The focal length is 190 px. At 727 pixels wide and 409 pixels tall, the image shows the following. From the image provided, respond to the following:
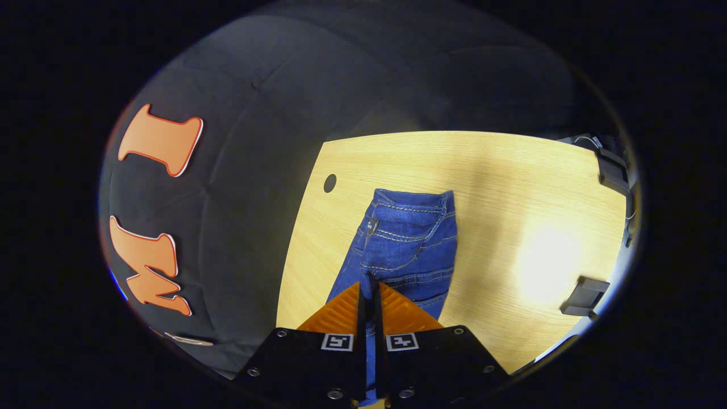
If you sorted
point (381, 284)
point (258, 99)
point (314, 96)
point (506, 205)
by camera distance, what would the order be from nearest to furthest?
1. point (381, 284)
2. point (506, 205)
3. point (258, 99)
4. point (314, 96)

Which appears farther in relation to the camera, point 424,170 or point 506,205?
point 424,170

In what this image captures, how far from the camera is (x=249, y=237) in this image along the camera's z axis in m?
0.435

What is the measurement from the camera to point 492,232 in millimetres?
185

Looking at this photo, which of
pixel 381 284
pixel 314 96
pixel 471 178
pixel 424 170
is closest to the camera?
pixel 381 284

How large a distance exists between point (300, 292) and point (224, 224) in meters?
0.307

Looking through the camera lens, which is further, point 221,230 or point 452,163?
point 221,230

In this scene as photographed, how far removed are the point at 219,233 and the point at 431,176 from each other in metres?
0.511

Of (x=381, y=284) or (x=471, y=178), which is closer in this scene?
(x=381, y=284)

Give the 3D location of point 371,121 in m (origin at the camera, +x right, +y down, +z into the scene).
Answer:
(0.024, -0.358, 0.584)

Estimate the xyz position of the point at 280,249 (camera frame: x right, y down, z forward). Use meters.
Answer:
(-0.276, 0.150, 0.532)

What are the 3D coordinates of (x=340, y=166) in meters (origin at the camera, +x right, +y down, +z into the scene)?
(-0.064, -0.127, 0.458)

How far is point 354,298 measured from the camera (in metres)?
0.112

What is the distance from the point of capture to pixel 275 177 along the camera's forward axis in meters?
0.464

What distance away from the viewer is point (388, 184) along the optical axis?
0.327 metres

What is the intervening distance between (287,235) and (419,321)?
0.545 meters

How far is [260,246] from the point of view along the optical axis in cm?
47.1

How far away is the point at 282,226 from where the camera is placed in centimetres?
52.4

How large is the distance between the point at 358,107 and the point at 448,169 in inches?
17.83

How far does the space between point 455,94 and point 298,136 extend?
582mm

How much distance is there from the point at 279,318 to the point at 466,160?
824mm

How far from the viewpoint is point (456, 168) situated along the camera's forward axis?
0.240 m

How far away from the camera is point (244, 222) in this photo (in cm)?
41.6
